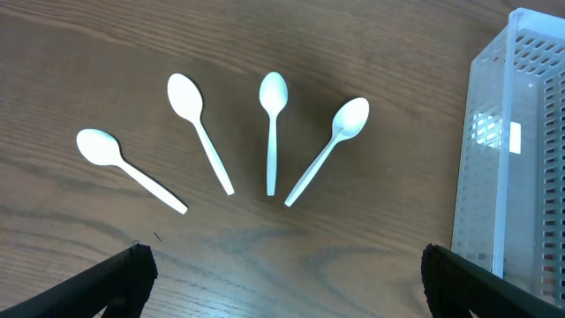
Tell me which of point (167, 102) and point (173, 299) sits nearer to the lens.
point (173, 299)
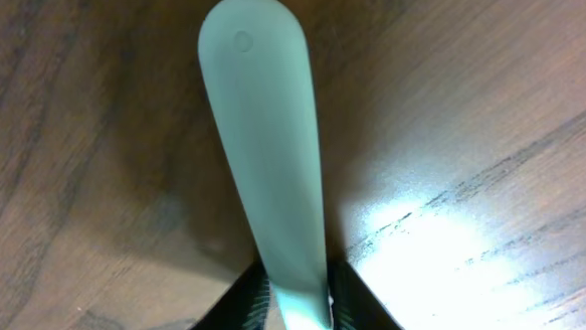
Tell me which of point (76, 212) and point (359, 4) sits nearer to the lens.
point (359, 4)
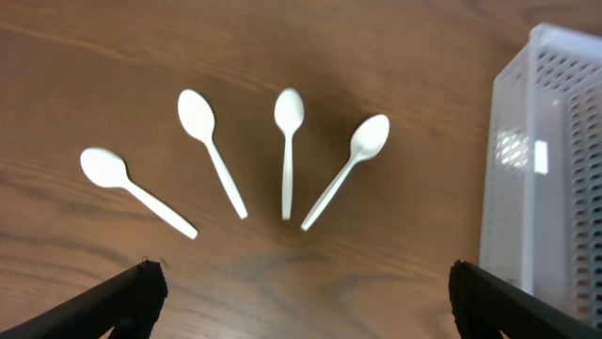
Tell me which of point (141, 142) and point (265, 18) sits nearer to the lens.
point (141, 142)
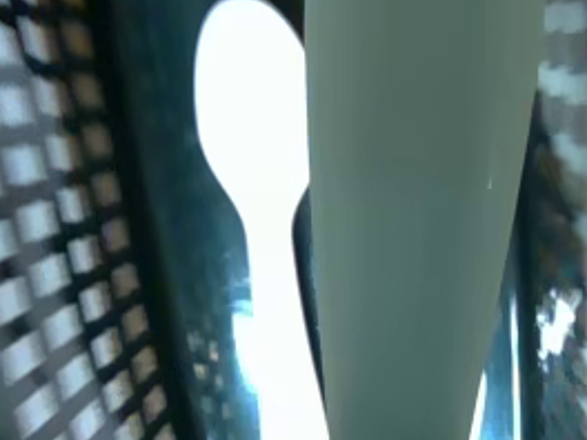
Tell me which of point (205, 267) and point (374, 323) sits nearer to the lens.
point (374, 323)
